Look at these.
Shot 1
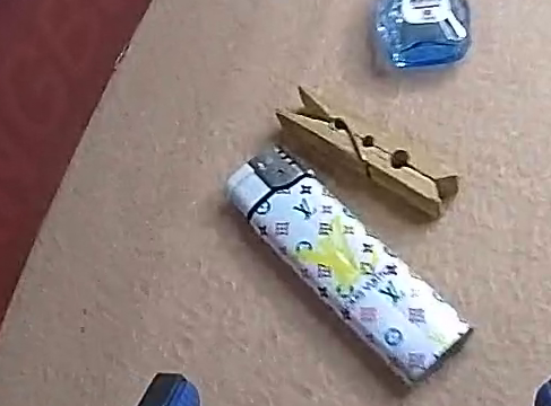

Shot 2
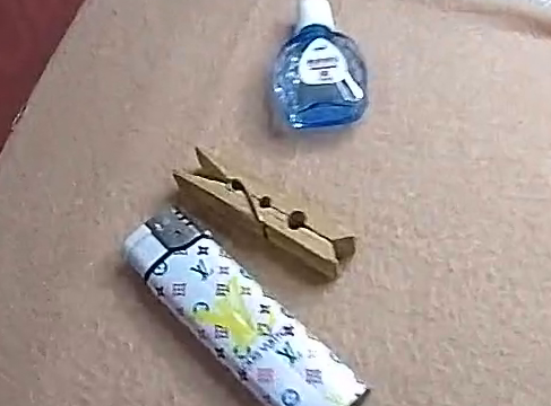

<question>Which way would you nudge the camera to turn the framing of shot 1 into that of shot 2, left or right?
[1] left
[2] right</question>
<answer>[2]</answer>
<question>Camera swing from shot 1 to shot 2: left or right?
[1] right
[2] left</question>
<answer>[1]</answer>
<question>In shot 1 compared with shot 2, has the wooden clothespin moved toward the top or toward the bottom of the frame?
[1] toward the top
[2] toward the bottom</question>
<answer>[1]</answer>
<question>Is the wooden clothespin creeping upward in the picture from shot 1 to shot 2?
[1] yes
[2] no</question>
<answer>[2]</answer>
